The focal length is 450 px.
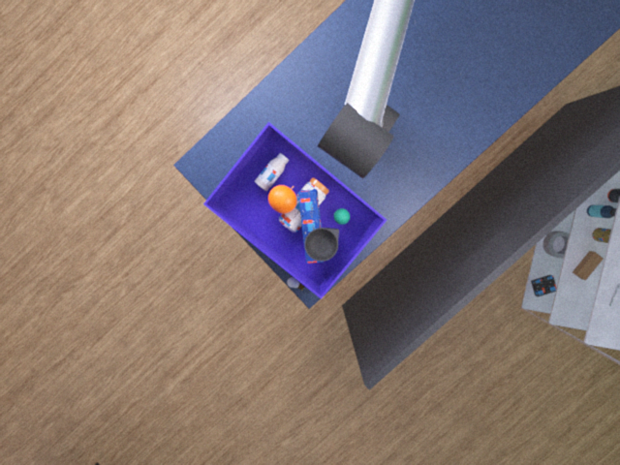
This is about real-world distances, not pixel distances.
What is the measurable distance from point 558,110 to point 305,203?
136.9 cm

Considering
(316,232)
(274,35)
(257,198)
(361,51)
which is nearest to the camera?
(361,51)

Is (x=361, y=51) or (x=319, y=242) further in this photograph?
(x=319, y=242)

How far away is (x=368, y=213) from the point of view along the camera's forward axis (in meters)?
1.24

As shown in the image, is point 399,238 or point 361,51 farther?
point 399,238

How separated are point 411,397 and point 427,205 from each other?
864 millimetres

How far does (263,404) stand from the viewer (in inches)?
79.42

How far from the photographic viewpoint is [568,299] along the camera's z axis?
5.694 feet

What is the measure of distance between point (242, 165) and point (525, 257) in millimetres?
1391

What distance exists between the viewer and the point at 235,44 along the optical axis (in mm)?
1866

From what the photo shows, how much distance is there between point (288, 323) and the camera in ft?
6.50

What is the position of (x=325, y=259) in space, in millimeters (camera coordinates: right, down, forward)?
(38, 67, 1133)

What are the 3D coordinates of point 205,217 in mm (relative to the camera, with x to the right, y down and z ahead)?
(-450, -65, 1935)

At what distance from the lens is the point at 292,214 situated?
1175 mm

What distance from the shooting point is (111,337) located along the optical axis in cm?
198.6

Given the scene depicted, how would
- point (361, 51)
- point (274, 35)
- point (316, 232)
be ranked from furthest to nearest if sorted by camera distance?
1. point (274, 35)
2. point (316, 232)
3. point (361, 51)

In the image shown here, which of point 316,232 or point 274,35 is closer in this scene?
point 316,232

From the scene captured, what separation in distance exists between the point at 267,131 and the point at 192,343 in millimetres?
1202

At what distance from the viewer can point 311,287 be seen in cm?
115.2

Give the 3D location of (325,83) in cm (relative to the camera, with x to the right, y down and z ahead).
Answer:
(4.3, -40.0, 120.5)

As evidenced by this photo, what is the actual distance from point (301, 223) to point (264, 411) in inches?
47.67

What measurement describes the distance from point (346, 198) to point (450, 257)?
1.482ft

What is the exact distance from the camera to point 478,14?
3.900ft
